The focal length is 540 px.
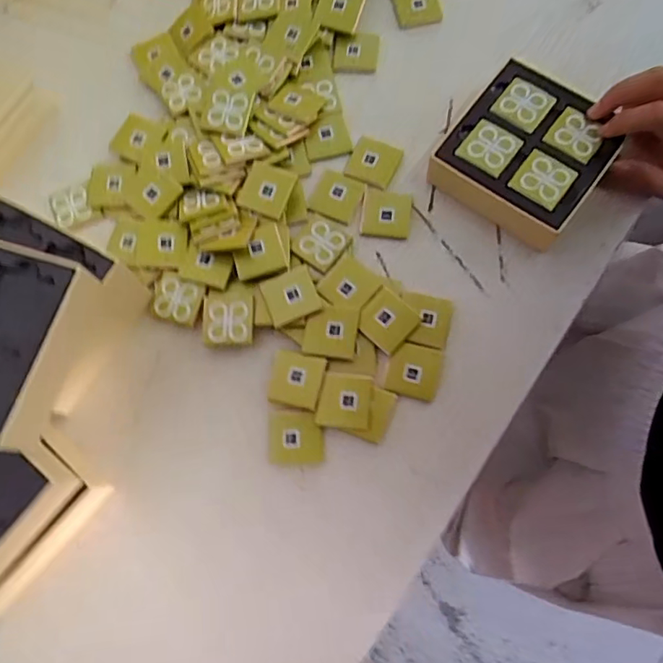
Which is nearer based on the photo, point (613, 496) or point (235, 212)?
point (235, 212)

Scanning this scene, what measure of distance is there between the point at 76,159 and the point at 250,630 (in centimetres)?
47.4

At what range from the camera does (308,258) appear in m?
0.397

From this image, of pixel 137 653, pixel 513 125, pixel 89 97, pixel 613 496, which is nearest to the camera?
pixel 137 653

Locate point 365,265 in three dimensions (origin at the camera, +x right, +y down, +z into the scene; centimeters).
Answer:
(2.5, -4.9, 39.8)

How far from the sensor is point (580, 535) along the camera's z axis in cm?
47.3

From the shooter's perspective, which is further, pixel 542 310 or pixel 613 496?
pixel 613 496

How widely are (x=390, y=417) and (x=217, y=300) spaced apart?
14.8 cm

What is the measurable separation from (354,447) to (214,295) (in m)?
0.147

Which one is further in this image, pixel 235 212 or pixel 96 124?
pixel 96 124

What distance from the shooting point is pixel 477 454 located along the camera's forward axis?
0.358 m

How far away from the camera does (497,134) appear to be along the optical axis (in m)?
0.387

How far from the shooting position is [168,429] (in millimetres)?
368

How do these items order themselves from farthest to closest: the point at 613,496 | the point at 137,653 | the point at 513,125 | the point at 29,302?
the point at 613,496
the point at 513,125
the point at 137,653
the point at 29,302

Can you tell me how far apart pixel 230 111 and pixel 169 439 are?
0.248 m

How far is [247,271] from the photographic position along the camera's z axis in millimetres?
386

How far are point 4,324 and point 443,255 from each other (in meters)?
0.287

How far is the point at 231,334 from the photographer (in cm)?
37.7

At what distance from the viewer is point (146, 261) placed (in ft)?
1.303

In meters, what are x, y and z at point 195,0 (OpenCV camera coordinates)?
(-0.120, -0.292, 0.476)

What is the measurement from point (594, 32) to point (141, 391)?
1.518ft

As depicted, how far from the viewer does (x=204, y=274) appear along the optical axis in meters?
0.391

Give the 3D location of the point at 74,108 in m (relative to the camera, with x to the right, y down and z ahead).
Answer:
(-0.254, -0.221, 0.535)
